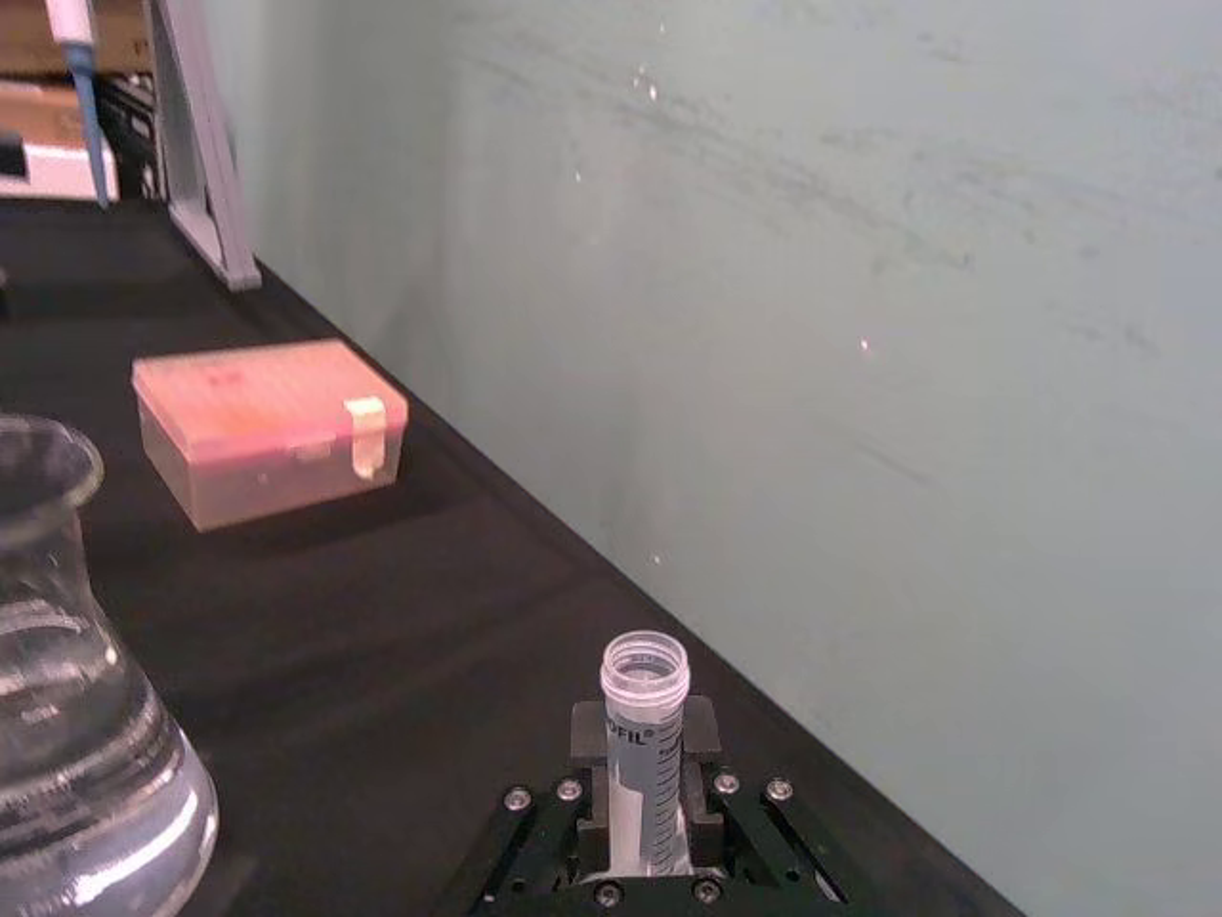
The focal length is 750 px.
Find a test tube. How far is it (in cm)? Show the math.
Location: (634, 715)
Endpoints: (608, 752), (680, 752)
Size in pixels = 680 - 608 = 72 px
Physical size: about 1.4 cm
Distance from the camera = focal length * physical size / size in pixels = 750 * 1.4 / 72 = 14.6 cm
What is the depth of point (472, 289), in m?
1.010
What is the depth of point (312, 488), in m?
0.399
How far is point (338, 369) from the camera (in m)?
0.424
